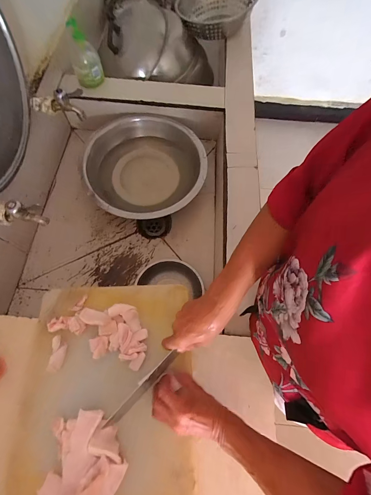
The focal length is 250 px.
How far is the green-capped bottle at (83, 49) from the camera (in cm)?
76.5
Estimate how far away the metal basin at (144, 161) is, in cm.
81.8
